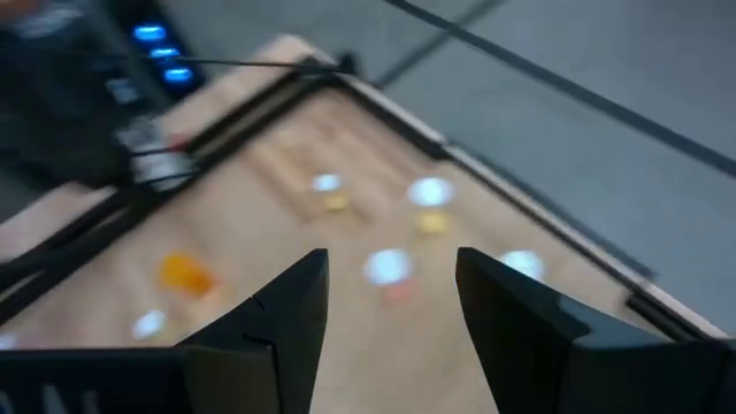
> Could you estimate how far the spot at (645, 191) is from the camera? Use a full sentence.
From the viewpoint of this photo, the spot at (645, 191) is 1381 mm away.
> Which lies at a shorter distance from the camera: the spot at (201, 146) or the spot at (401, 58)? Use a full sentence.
Of the spot at (201, 146) and the spot at (401, 58), nearest the camera position is the spot at (201, 146).
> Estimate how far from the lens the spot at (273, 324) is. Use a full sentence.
From where the picture was taken, the spot at (273, 324) is about 62 mm away.
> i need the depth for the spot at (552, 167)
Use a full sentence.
From where the picture was taken, the spot at (552, 167) is about 1487 mm away.
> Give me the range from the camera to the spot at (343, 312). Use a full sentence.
Measured from the camera, the spot at (343, 312) is 324 mm away.
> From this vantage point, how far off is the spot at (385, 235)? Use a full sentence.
In this image, the depth of the spot at (385, 235) is roughly 354 mm.
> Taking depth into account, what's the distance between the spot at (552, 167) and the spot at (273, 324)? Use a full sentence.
The estimated distance from the spot at (273, 324) to the spot at (552, 167) is 1624 mm.
